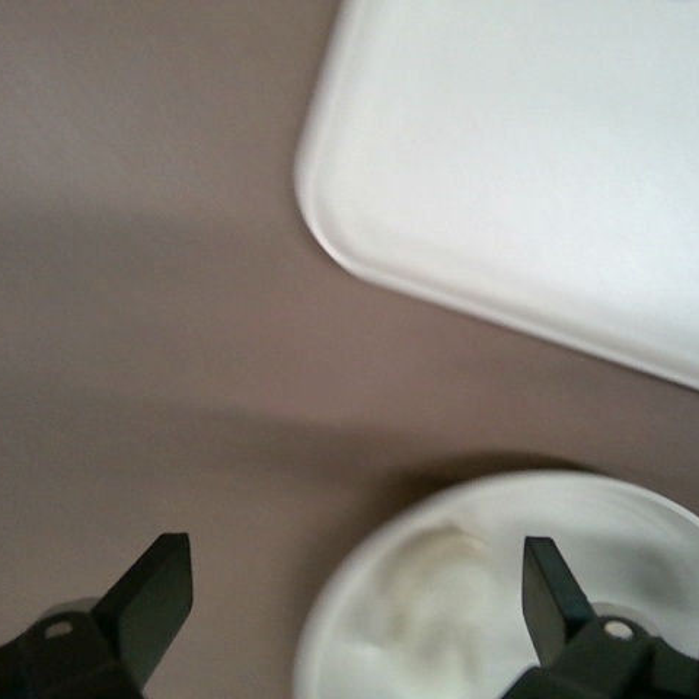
To grab the plate seen at (490, 568), do I steer left or right? right
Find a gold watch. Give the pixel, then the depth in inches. Not found.
